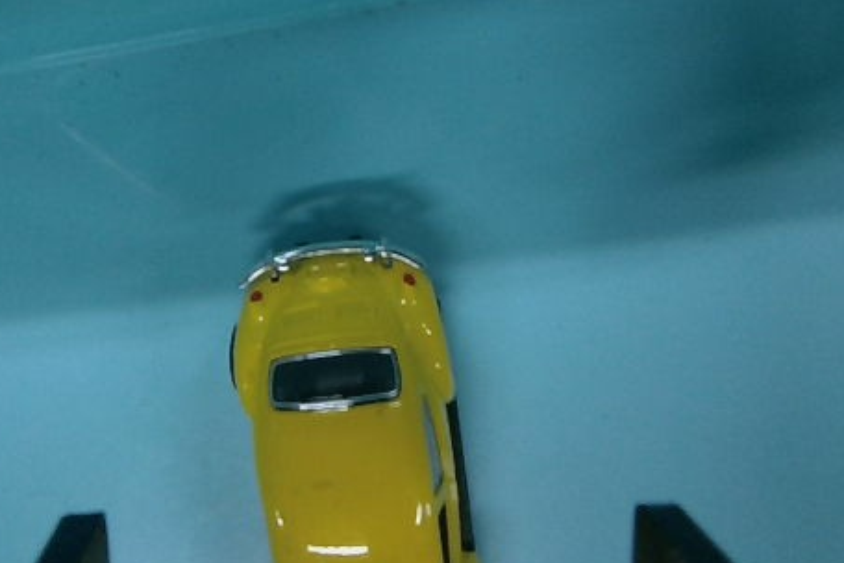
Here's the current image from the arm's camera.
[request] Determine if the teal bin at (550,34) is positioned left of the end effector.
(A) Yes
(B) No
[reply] (B)
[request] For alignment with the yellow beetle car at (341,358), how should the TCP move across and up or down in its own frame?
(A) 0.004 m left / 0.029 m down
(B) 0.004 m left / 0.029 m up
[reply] (B)
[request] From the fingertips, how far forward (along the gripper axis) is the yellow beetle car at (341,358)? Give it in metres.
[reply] 0.012 m.
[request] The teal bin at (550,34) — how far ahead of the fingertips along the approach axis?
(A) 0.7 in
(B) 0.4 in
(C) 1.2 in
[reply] (C)
